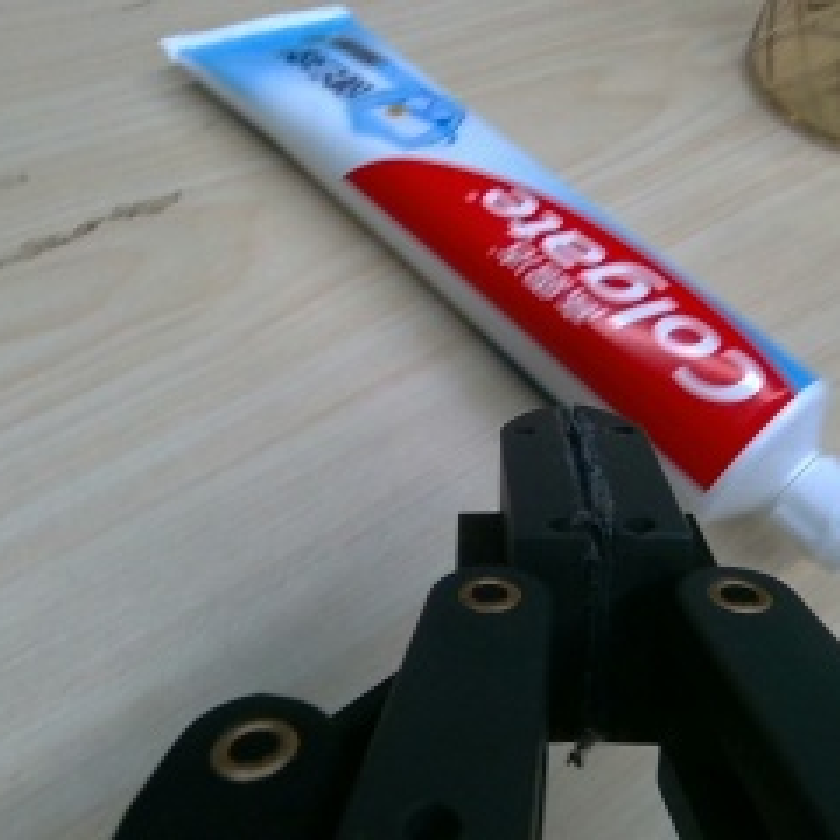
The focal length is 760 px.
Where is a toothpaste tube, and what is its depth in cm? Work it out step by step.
Position in the image: (547, 285)
Endpoints: (484, 333), (591, 203)
Span in pixels = √((591 - 484)² + (333 - 203)²) = 168 px
Real span ≈ 3.7 cm
Depth = focal length · real span / span in pixels = 760 · 3.7 / 168 = 16.7 cm
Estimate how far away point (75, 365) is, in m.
0.161
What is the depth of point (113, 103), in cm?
20.4
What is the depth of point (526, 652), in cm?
6.2
